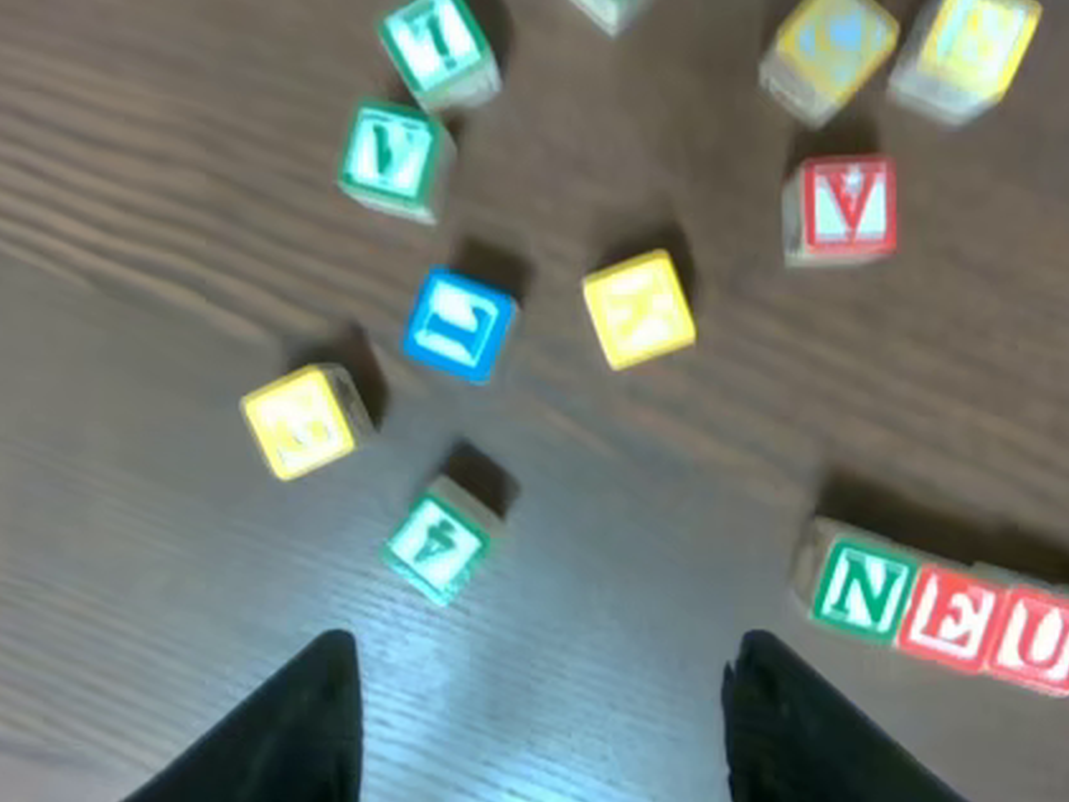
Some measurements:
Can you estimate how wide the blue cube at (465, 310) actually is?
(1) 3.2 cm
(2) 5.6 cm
(1) 3.2 cm

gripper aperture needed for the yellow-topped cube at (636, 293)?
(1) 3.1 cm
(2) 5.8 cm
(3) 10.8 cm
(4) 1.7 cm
(1) 3.1 cm

